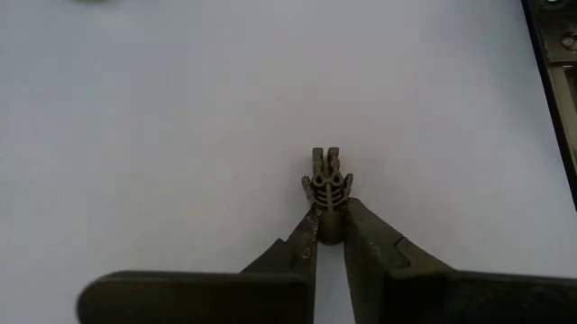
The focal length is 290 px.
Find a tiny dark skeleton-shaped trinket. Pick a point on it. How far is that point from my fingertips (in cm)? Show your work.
Where the fingertips would meet: pixel (318, 216), depth: about 11.0 cm
Tiny dark skeleton-shaped trinket: pixel (327, 189), depth: about 10.2 cm
Forward = object depth - fingertip depth = 10.2 - 11.0 = -0.8 cm
Right of the fingertips: about 0.3 cm
Down from the fingertips: about -1.1 cm
Distance = sqrt(forward^2 + right^2 + down^2) = sqrt((-0.8)^2 + 0.3^2 + (-1.1)^2) = 1.4 cm
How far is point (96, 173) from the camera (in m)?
0.11
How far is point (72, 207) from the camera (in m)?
0.11
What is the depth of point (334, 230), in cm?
9.0
